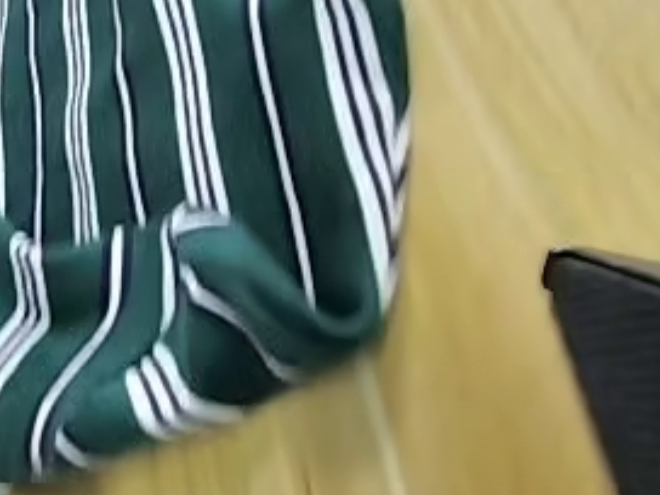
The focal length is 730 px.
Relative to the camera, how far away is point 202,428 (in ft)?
0.393

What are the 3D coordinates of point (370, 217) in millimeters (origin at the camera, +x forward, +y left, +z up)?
(120, -6, 5)

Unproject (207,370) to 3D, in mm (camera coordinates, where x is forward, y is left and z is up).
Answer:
(111, 18, -19)

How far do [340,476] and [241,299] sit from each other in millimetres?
32

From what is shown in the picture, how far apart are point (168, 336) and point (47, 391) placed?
0.035 metres

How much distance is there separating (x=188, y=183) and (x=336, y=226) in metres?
0.032

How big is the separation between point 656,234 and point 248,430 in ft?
0.222

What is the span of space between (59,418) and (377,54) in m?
0.086

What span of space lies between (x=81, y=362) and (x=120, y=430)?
0.070 feet

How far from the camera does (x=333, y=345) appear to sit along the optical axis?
0.112 metres

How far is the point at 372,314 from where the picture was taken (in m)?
0.116

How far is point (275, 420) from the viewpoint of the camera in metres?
0.125

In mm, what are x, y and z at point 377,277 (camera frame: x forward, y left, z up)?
(118, -7, -5)

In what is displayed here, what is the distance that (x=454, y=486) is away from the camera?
109 millimetres

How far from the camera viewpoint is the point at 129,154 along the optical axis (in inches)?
5.83

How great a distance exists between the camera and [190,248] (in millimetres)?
111

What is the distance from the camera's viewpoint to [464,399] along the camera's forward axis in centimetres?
11.2

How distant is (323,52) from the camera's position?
128 mm
